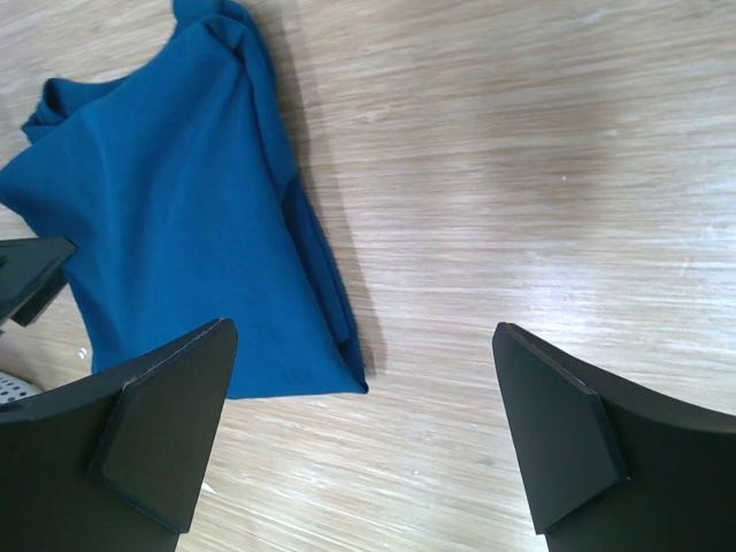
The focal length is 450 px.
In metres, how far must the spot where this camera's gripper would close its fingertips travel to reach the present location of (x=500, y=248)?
0.090

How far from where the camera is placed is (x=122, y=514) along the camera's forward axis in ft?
0.271

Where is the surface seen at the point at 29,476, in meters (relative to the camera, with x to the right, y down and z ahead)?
(-0.046, 0.027, 0.060)

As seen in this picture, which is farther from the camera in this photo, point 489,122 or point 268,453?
point 268,453

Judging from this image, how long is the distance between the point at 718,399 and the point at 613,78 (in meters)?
0.139

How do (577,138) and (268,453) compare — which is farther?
(268,453)

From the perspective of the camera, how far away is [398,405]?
0.268 meters

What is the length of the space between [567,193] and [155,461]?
172 millimetres

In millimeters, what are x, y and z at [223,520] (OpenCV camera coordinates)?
(-136, 228, 415)

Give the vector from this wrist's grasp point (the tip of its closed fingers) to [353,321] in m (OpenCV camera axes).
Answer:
(-0.006, 0.008, 0.108)

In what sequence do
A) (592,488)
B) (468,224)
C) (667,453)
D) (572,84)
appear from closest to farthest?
1. (667,453)
2. (592,488)
3. (572,84)
4. (468,224)

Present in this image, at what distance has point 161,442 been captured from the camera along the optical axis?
0.317 ft

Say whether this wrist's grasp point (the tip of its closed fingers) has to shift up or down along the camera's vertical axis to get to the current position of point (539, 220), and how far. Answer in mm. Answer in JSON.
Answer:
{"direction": "up", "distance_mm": 42}

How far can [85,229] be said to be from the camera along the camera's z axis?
304mm

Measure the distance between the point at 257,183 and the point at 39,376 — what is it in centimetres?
43.6

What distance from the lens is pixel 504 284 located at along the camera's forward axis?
21.2 centimetres

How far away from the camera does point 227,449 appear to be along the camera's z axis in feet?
1.208

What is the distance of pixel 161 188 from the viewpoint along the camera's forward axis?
0.259m

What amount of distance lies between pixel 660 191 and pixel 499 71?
0.255ft

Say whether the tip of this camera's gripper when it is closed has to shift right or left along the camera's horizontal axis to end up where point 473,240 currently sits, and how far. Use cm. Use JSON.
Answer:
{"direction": "right", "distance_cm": 5.1}

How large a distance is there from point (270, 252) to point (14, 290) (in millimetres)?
162

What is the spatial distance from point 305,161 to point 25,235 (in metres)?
0.311

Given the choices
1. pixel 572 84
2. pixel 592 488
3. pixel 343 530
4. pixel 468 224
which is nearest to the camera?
pixel 592 488

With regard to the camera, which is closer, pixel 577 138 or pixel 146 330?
pixel 577 138

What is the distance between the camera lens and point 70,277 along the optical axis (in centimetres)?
33.1

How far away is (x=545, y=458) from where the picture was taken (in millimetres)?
105

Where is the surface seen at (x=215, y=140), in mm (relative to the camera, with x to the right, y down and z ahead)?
(-75, -66, 220)
